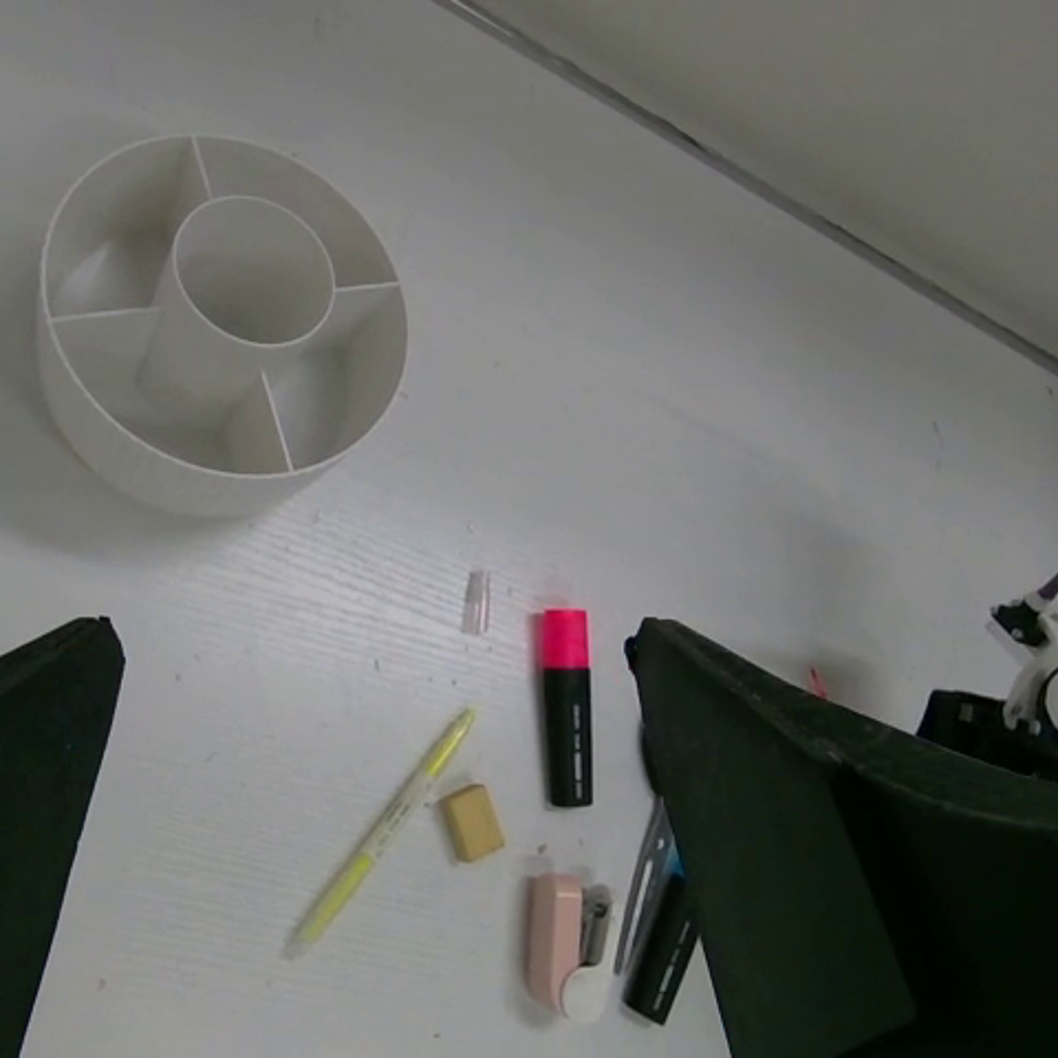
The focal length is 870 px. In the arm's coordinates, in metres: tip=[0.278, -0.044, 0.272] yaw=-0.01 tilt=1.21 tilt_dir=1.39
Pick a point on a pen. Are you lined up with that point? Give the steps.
Pen: pixel (331, 902)
Going straight down, the gripper lands at: (152, 729)
Offset right in the image: about 0.087 m
Offset up in the image: about -0.076 m
Image right, in the arm's axes = (cos(yaw), sin(yaw)) = (cos(-0.01), sin(-0.01)) = (1.000, -0.010)
Image up, in the arm's axes = (-sin(yaw), cos(yaw)) = (0.010, 1.000)
Move = offset right * image right + offset up * image up = 0.087 * (1.000, -0.010) + (-0.076) * (0.010, 1.000) = (0.086, -0.077) m
Goal = tip + move = (0.278, -0.044) + (0.086, -0.077) = (0.364, -0.121) m
Distance to move = sqrt(0.086^2 + (-0.077)^2) = 0.115 m
Lined up (within 0.02 m)? 0.115 >= 0.02, so no
